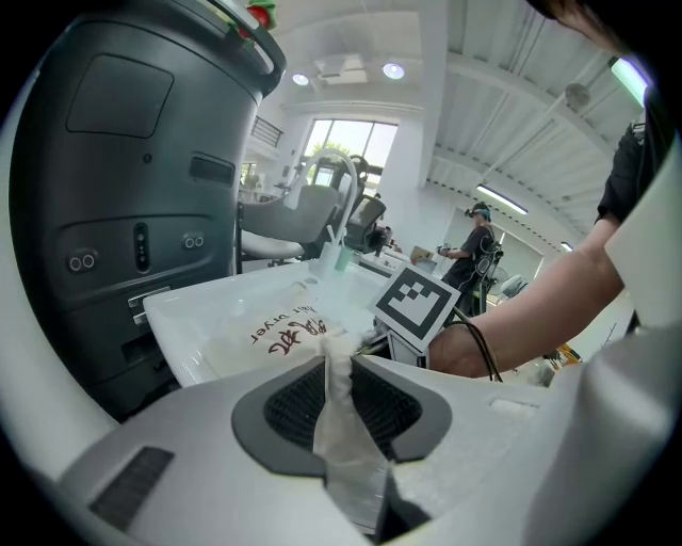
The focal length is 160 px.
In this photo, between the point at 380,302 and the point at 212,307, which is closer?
the point at 380,302

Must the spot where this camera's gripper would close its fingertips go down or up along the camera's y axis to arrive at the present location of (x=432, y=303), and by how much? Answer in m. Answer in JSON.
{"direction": "up", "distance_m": 0.028}

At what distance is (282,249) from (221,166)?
1.709 feet

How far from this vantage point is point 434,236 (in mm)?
4019

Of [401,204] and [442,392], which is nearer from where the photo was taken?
[442,392]

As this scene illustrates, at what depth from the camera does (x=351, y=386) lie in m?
0.095

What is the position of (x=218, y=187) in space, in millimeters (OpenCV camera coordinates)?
(-279, -202, 297)

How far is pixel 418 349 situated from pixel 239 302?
27.6 centimetres

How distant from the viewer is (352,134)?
451.8 cm

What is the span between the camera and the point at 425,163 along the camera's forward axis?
264.6cm

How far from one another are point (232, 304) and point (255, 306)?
0.039 metres

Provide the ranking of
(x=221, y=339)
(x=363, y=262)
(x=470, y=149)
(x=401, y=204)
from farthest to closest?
(x=401, y=204) > (x=470, y=149) > (x=363, y=262) > (x=221, y=339)

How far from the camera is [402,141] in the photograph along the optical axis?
3698mm

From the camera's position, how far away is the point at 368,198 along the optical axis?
1522 millimetres

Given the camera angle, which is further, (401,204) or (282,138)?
(282,138)

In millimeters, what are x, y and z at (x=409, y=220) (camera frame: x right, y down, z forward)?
(1970, -1508, 4173)

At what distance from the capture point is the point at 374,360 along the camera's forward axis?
0.093 m

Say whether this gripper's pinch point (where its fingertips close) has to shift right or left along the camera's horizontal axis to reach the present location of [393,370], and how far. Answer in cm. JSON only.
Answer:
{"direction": "right", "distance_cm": 2.2}

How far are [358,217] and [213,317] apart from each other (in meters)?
1.649

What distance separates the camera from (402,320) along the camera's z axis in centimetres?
13.1

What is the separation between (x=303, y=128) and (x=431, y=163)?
188.69 inches

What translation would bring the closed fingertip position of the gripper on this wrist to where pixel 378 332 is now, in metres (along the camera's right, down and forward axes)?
(0.030, 0.003, 0.038)

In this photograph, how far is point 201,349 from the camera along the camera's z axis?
15.2 cm

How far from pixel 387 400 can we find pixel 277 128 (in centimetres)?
744.1

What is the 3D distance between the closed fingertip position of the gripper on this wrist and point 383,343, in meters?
0.042

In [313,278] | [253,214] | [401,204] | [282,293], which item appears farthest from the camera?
[401,204]

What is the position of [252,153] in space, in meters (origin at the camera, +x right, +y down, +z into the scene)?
(-3.010, -4.194, 4.405)
